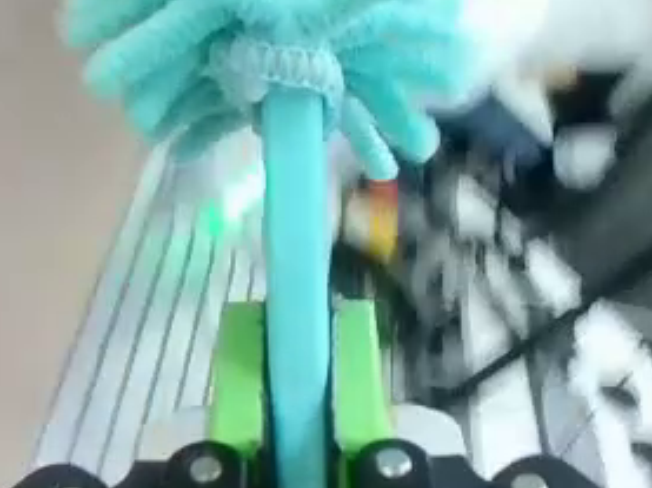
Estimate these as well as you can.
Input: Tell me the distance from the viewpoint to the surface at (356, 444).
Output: about 12.2 centimeters
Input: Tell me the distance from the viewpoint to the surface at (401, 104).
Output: about 15.1 centimeters
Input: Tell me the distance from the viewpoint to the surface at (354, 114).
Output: about 15.1 centimeters
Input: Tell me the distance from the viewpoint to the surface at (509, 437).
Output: about 102.9 centimeters
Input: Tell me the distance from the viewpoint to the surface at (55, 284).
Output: about 60.4 centimeters
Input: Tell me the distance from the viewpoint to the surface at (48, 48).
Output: about 73.6 centimeters
